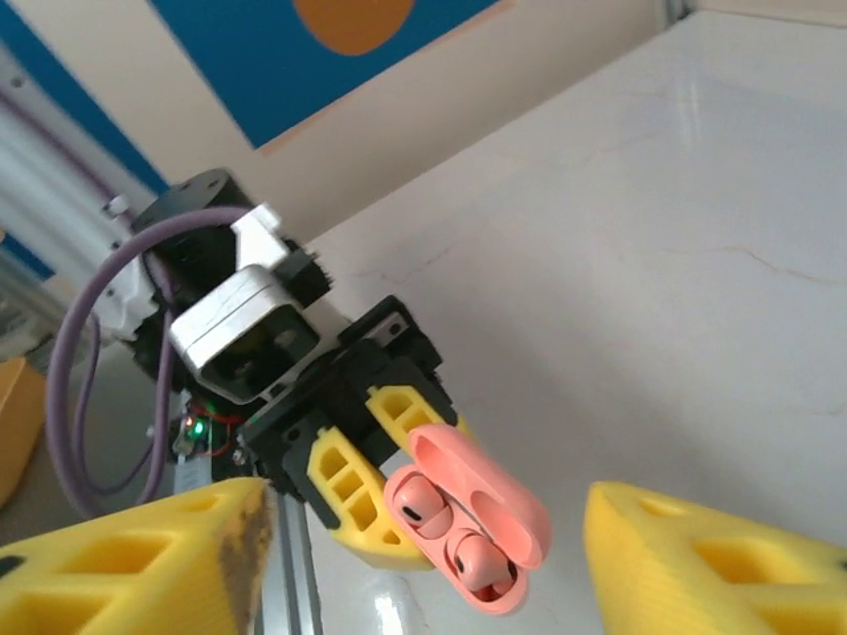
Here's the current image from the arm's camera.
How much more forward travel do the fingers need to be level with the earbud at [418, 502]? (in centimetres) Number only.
6.0

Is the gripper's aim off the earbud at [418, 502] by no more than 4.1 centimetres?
No.

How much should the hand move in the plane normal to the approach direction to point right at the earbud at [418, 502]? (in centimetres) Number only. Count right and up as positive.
(-0.3, -6.2)

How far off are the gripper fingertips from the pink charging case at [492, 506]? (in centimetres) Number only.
7.9

